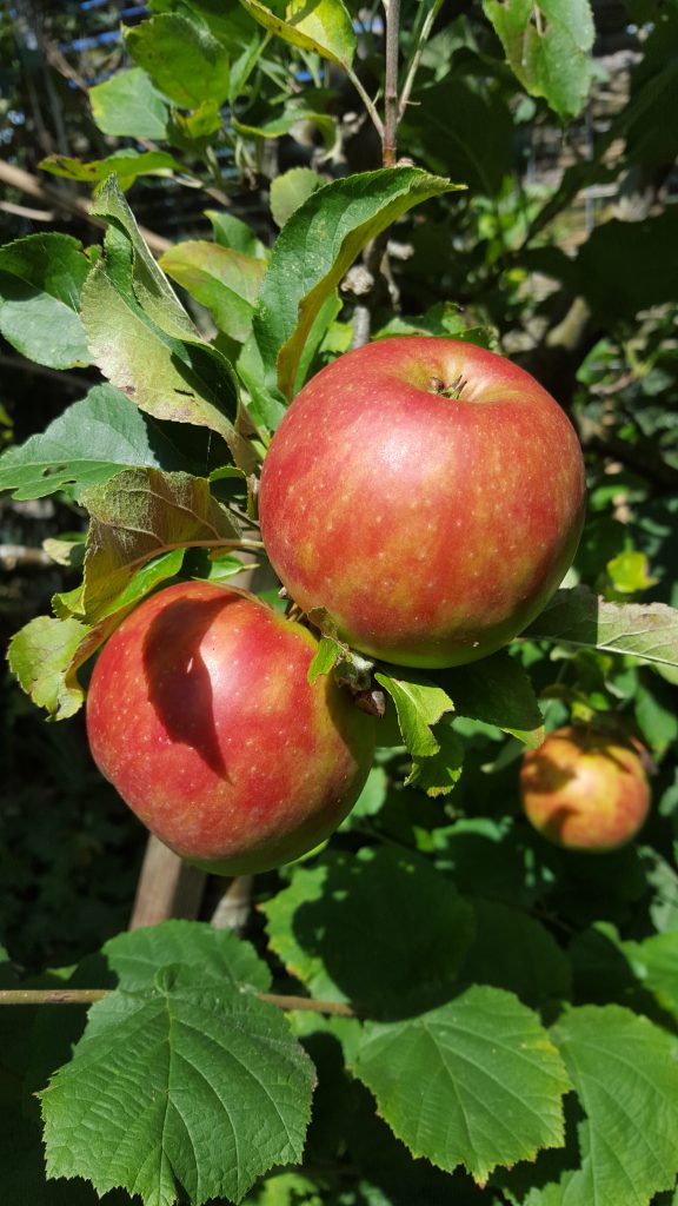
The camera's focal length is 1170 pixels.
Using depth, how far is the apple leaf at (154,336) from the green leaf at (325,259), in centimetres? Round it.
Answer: 5
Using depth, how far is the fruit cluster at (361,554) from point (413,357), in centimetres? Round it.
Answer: 5
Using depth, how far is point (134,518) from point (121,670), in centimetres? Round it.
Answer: 5
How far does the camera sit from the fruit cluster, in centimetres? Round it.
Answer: 25
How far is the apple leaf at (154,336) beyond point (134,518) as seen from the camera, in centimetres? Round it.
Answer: 5
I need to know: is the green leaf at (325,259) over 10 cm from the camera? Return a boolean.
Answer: true
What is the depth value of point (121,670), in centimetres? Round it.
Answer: 29
